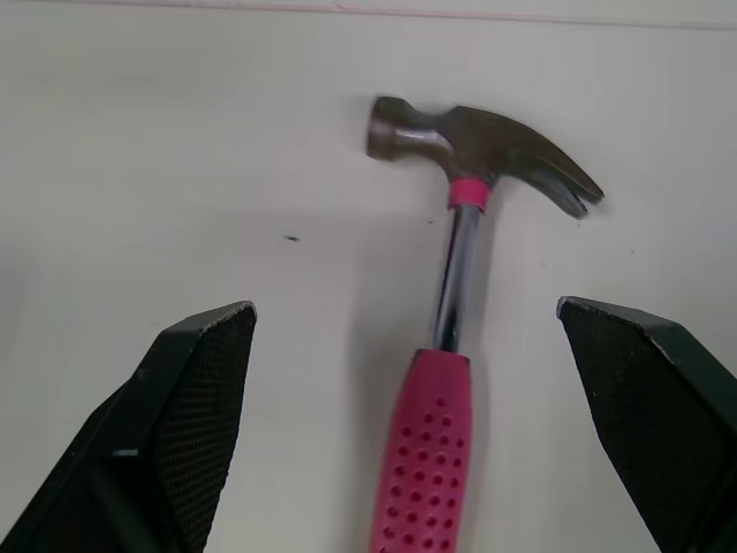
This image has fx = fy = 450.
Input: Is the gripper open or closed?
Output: The gripper is open.
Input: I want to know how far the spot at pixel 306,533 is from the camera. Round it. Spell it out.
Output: twelve centimetres
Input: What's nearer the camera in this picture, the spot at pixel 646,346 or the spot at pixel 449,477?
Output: the spot at pixel 646,346
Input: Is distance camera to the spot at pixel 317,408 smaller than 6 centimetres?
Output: no
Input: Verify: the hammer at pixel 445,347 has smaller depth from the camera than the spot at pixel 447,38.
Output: yes
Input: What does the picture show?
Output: A claw hammer with a pink grip lies on a white surface between two black gripper fingers.
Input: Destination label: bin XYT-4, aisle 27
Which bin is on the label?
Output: The label says bin XYT-4.
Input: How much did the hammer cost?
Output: Can't tell from the photo.
